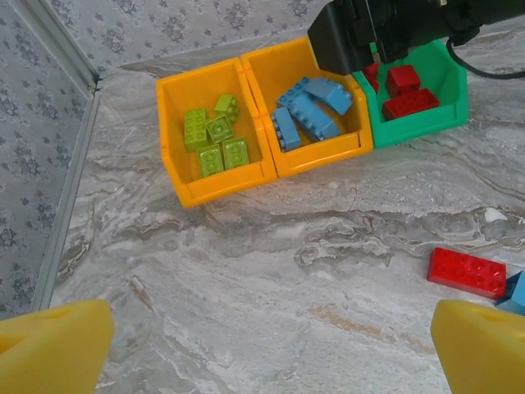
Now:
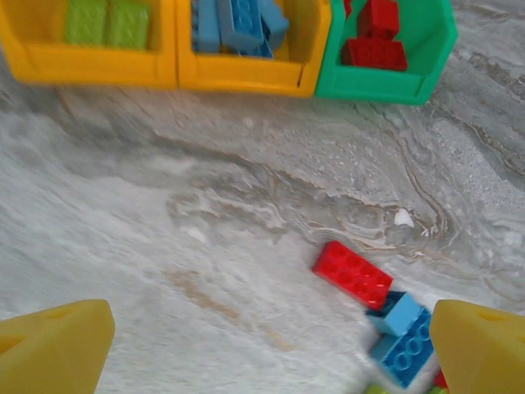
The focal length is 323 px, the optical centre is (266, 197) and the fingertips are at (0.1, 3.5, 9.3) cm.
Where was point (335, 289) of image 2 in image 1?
[455, 290]
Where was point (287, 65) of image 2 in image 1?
[347, 136]
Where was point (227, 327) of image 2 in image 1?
[373, 343]
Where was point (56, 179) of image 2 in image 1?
[218, 263]
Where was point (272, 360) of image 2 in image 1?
[424, 364]
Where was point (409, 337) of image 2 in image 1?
out of view
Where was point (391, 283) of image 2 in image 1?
[506, 269]
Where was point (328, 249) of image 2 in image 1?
[436, 257]
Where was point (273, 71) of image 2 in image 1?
[339, 143]
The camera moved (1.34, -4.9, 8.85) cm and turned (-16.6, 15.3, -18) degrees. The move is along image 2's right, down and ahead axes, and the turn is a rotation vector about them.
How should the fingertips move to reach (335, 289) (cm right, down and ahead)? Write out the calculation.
Match in image 1: (455, 290)
Lens distortion: small
Corrected for the turn = (455, 290) rotated by (16.6, -15.3, 18) degrees = (329, 224)
Parallax in y = 224 - 289 = -65 px
Pixels from centre = 224 - 197 = 27 px
Depth = (focal length * move down - pixels from centre * move ahead) / parallax = (323 * (-4.9) - 27 * 8.85) / (-65) = (-1582.7 - 238.95) / (-65) = -1821.65 / (-65) = 28.0 cm
Right of the camera = (x - centre x) * depth / focal length = (335 - 266) * 28.0 / 323 = 6.0 cm
Down from the camera = (y - centre y) * depth / focal length = (289 - 197) * 28.0 / 323 = 8.0 cm
From the fingertips = (right, down, depth) - fingertips = (6.0, 8.0, 28.0) - (0.1, 3.5, 9.3) = (5.9, 4.5, 18.7) cm
Would the fingertips close on that exact spot? no
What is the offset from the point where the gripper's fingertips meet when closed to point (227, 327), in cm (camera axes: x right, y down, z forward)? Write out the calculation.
Match in image 1: (373, 343)
Lens distortion: small
Corrected for the turn = (373, 343) rotated by (16.6, -15.3, 18) degrees = (249, 248)
Parallax in y = 248 - 327 = -79 px
Pixels from centre = 248 - 197 = 51 px
Depth = (focal length * move down - pixels from centre * move ahead) / parallax = (323 * (-4.9) - 51 * 8.85) / (-79) = (-1582.7 - 451.35) / (-79) = -2034.05 / (-79) = 25.7 cm
Right of the camera = (x - centre x) * depth / focal length = (227 - 266) * 25.7 / 323 = -3.1 cm
Down from the camera = (y - centre y) * depth / focal length = (327 - 197) * 25.7 / 323 = 10.3 cm
From the fingertips = (right, down, depth) - fingertips = (-3.1, 10.3, 25.7) - (0.1, 3.5, 9.3) = (-3.2, 6.8, 16.4) cm
Would the fingertips close on that exact spot? no
